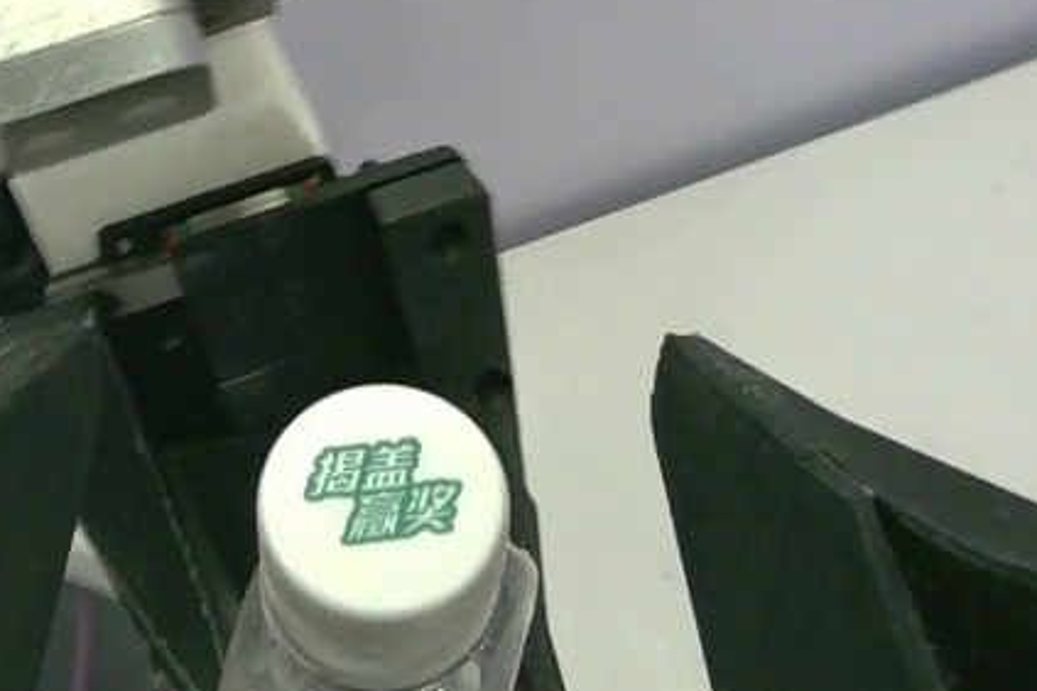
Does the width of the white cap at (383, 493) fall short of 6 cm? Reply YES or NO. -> YES
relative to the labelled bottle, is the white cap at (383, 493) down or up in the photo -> up
